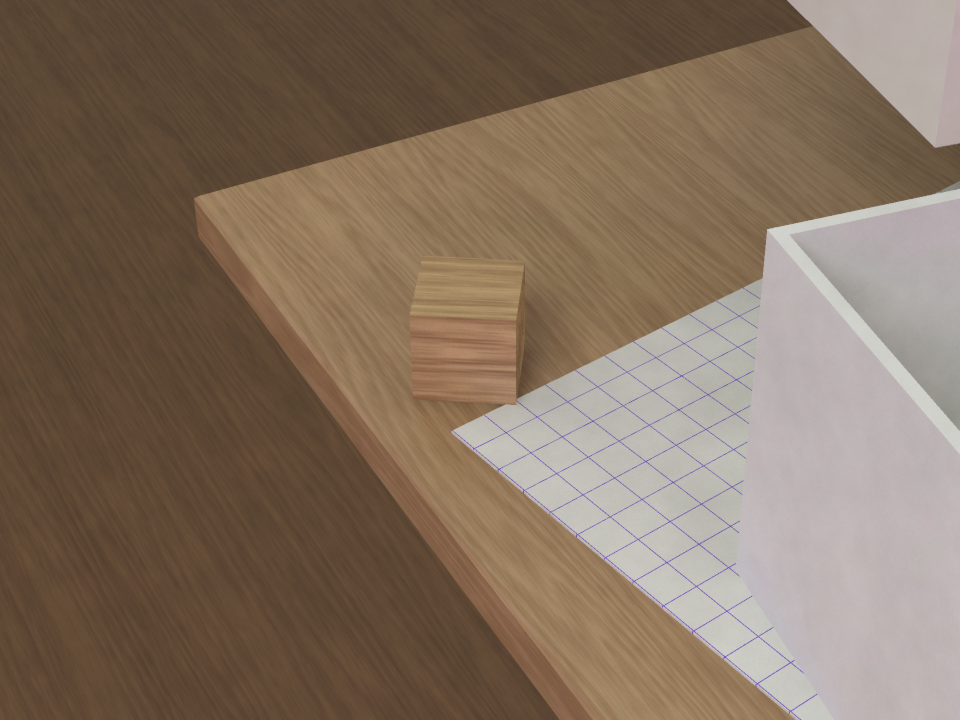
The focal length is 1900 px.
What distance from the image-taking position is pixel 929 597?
2.071 feet

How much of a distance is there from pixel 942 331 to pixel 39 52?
2.038m

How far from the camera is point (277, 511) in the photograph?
72.17 inches

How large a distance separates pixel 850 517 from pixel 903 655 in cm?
5.2

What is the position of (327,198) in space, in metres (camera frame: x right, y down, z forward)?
(-0.083, -0.088, 1.034)

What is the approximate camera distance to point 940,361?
75.6cm

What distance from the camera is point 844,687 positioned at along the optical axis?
2.341 feet

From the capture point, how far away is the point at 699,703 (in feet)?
2.423

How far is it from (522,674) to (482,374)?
82.7 cm

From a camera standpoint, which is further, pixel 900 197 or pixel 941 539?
pixel 900 197

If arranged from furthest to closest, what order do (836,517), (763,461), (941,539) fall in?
(763,461) > (836,517) > (941,539)

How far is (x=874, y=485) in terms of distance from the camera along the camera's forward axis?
25.71 inches

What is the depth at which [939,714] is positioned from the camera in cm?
64.2

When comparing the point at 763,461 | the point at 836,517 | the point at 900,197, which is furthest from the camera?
the point at 900,197

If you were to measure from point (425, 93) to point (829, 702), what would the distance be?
1.827 m

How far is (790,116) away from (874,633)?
484mm

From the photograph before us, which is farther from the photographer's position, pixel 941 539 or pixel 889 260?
pixel 889 260

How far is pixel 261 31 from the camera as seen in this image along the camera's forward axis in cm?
262.5

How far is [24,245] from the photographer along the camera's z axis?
7.244 ft

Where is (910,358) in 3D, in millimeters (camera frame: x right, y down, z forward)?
(170, -1, 749)

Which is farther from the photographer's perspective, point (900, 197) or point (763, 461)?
point (900, 197)

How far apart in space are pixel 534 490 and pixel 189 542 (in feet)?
3.326

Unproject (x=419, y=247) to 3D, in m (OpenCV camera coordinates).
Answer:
(-0.032, -0.059, 0.994)
